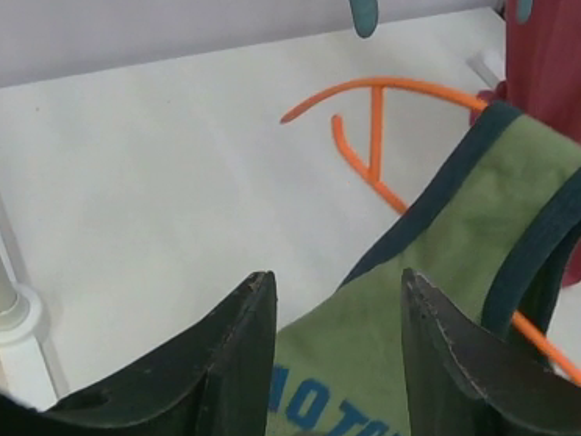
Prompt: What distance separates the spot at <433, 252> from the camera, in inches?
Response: 12.7 in

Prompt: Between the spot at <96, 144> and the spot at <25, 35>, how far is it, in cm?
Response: 14.4 cm

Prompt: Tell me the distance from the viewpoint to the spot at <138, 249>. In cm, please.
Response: 58.9 cm

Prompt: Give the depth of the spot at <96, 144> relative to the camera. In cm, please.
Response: 66.4 cm

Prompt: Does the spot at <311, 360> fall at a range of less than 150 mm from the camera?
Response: Nope

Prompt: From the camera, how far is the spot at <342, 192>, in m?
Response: 0.656 m

